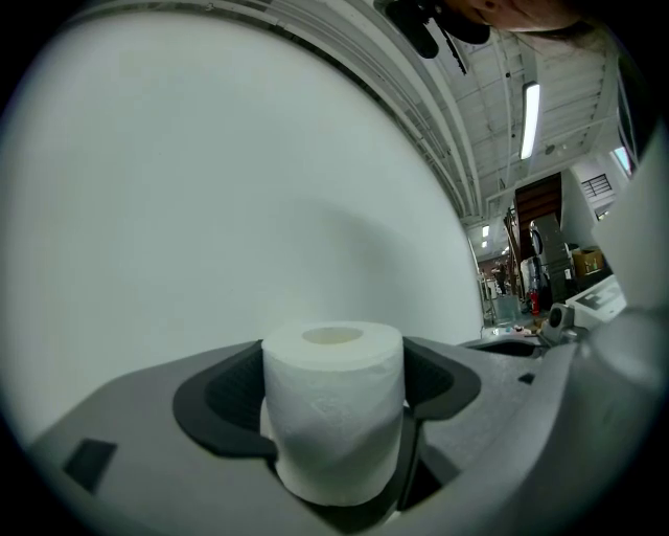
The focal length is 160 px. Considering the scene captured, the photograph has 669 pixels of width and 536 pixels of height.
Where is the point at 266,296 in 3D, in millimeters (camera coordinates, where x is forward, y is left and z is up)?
(124, 57, -26)

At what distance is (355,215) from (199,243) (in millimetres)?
199

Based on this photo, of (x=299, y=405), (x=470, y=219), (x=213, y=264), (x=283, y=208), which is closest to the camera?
(x=299, y=405)

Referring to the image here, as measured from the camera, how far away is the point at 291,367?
0.216ft

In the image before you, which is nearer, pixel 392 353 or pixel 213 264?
pixel 392 353

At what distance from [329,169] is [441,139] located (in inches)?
72.65

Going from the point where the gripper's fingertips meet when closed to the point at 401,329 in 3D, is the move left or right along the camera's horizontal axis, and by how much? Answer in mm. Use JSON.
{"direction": "right", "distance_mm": 104}

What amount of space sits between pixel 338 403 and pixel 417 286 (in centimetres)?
30.9

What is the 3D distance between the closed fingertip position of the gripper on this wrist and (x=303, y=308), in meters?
0.051

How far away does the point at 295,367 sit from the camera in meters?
0.065

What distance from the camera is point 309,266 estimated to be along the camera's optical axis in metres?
0.159

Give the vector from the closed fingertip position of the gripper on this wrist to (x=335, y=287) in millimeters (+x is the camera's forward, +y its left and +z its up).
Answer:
(62, 7, 30)

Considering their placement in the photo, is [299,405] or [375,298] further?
[375,298]

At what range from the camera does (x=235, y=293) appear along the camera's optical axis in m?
0.110

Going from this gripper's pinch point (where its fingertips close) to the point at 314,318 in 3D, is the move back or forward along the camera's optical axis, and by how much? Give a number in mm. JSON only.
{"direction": "forward", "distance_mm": 37}

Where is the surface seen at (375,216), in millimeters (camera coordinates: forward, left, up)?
(268, -75, 89)

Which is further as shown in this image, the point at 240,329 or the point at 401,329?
the point at 401,329

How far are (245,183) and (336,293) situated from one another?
148mm

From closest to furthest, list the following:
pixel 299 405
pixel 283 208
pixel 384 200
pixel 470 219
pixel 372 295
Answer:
pixel 299 405
pixel 283 208
pixel 372 295
pixel 384 200
pixel 470 219

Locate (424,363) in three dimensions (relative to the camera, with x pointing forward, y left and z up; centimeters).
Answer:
(6.2, -4.4, -4.7)

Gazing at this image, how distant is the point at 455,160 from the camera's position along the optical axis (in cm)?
130.6

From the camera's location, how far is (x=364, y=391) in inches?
2.43

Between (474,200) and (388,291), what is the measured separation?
10.431 feet

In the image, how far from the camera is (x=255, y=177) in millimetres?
142

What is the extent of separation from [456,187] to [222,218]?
2.672 m

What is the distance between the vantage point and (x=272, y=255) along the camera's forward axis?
0.447ft

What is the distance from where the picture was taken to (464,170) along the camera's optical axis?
150.5cm
